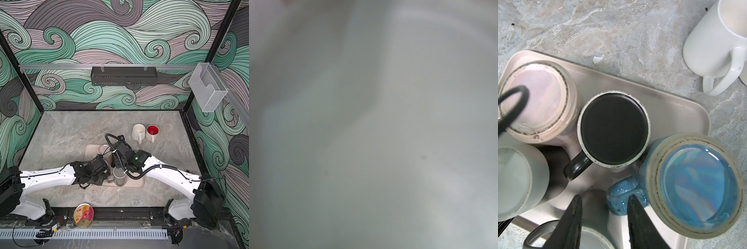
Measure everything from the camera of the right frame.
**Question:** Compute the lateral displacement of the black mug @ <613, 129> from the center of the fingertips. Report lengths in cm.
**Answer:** Right by 1.1 centimeters.

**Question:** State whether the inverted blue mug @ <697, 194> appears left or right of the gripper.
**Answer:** Right.

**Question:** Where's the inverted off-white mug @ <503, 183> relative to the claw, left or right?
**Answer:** Left.

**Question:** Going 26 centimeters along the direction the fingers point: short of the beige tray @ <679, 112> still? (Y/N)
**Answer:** N.

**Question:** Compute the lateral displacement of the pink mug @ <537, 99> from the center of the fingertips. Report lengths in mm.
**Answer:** Left by 69 millimeters.

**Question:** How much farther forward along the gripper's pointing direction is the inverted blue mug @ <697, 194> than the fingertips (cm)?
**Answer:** Approximately 2.2 centimeters.

